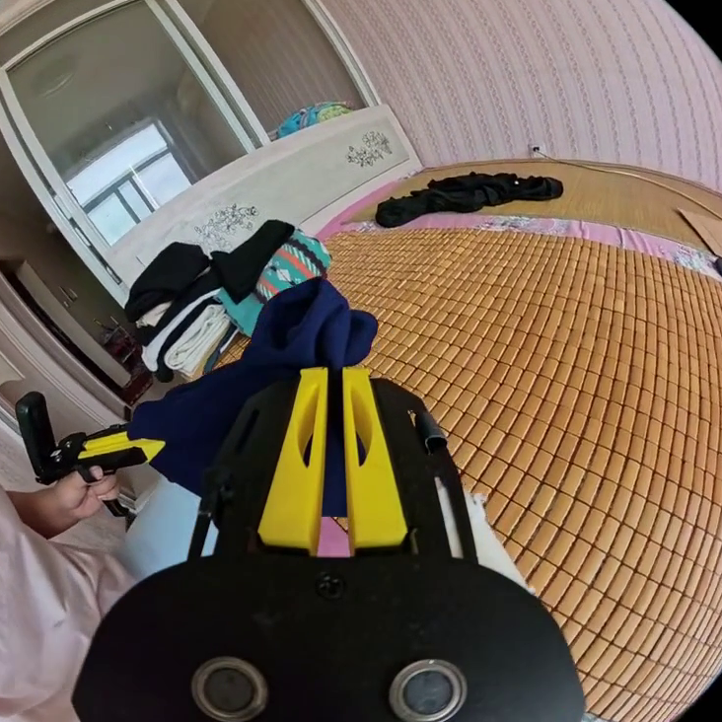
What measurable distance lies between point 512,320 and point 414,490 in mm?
481

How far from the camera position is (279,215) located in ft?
3.643

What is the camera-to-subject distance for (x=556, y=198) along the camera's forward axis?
713 mm

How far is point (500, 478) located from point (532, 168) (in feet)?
4.523

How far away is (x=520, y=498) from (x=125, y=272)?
128.4 centimetres

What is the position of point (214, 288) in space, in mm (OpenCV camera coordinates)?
(-402, -205, 687)

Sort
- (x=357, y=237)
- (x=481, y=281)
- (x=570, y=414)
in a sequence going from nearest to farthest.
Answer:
1. (x=570, y=414)
2. (x=481, y=281)
3. (x=357, y=237)

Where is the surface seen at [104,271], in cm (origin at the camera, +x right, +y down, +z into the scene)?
(-105.4, -38.7, 80.4)

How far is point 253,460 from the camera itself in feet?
0.235

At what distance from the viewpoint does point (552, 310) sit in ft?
1.419

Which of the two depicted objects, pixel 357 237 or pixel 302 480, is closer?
pixel 302 480

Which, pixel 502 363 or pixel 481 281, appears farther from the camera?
pixel 481 281

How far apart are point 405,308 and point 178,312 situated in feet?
1.953

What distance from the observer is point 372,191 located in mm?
1359

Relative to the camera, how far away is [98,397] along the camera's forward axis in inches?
63.98

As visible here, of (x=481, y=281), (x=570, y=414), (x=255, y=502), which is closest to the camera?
(x=255, y=502)

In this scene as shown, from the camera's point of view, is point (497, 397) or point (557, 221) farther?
point (557, 221)

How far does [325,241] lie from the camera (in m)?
1.135

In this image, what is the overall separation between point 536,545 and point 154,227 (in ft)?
4.387

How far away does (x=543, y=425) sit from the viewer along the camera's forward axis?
1.039ft

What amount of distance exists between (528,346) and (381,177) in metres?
1.399

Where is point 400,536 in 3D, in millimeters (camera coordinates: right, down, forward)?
(10, 41, 57)

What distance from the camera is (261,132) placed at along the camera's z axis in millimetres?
994
